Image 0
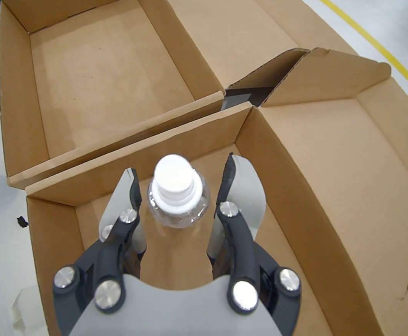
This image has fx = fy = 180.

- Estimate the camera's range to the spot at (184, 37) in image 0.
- 0.203 meters
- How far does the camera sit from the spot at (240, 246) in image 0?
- 0.074 meters
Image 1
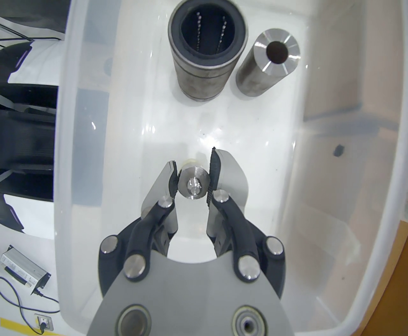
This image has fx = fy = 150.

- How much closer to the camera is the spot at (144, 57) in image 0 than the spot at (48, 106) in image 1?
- 0.223 meters
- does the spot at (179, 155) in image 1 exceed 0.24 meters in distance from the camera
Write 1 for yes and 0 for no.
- 0
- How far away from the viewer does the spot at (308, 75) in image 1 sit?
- 0.157 meters
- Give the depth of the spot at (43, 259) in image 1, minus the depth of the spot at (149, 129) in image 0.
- 0.527 meters
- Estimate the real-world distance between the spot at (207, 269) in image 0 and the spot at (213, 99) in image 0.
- 0.166 meters
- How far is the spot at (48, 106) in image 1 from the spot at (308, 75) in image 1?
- 0.716 meters
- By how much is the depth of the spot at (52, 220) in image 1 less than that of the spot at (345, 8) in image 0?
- 0.963 meters
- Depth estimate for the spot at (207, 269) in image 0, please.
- 0.184 meters
